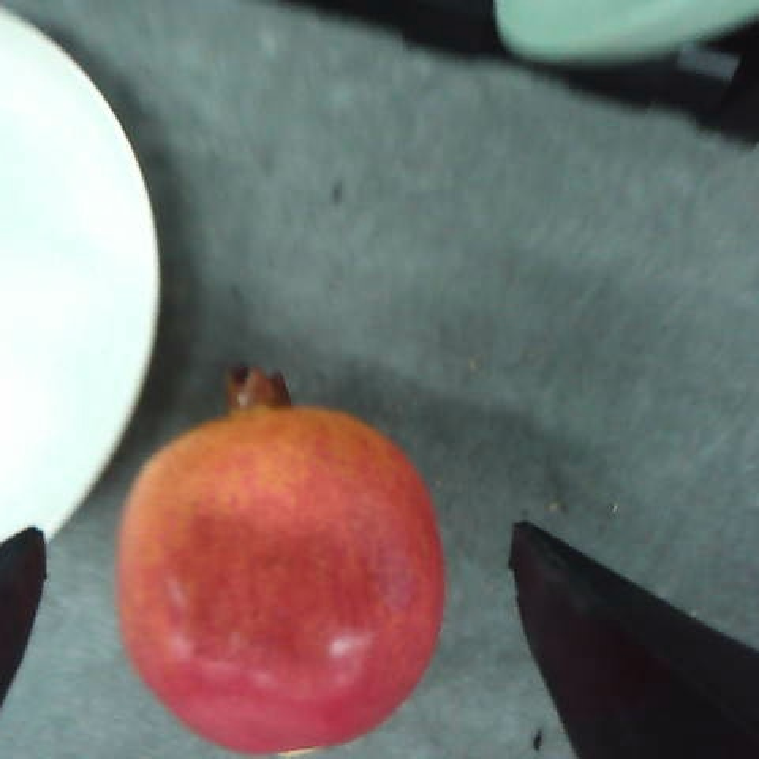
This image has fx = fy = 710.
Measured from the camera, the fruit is 13.7 centimetres away.
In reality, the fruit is 7.3 centimetres wide.
